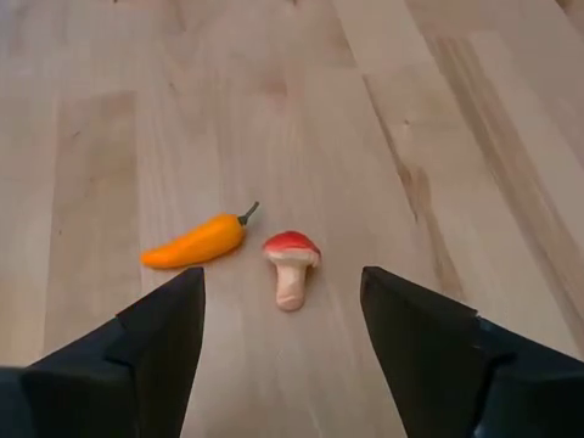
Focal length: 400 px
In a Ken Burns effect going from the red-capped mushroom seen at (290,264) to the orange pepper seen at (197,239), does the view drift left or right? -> left
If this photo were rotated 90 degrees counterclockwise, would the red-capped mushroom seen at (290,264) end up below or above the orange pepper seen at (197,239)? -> above
